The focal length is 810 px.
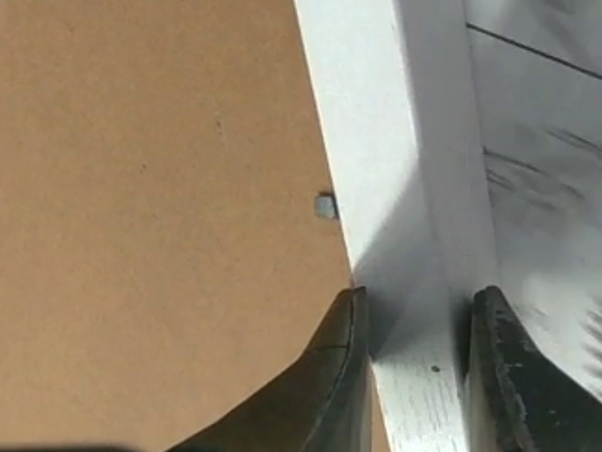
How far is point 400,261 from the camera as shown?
0.459ft

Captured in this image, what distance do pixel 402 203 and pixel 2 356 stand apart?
0.16 meters

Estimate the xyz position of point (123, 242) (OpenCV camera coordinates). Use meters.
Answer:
(-0.041, 0.004, 0.201)

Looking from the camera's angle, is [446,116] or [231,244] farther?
[231,244]

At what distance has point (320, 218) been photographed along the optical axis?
16.7cm

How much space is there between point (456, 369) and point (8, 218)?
130 mm

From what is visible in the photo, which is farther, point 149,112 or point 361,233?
point 149,112

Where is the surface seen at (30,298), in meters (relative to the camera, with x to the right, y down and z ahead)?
(-0.071, 0.019, 0.228)

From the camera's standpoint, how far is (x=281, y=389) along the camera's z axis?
0.320 feet

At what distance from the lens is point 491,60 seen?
0.14m

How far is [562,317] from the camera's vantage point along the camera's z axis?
0.15m

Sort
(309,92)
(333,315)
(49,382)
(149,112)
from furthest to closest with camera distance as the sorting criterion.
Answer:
(49,382), (149,112), (309,92), (333,315)

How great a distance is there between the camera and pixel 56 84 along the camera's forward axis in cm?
19.0

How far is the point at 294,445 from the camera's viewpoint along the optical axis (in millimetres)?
79

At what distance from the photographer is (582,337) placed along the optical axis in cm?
15.2

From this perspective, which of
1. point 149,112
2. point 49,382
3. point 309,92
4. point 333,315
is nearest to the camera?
point 333,315

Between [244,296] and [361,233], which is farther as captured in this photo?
[244,296]

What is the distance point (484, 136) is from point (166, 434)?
128 mm

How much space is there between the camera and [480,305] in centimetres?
12.9

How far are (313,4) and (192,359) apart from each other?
10.7cm

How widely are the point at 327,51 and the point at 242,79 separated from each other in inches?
1.39

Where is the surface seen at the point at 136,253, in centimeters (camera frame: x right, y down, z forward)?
(-3.8, 0.6, 20.0)

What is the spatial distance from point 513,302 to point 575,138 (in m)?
0.04
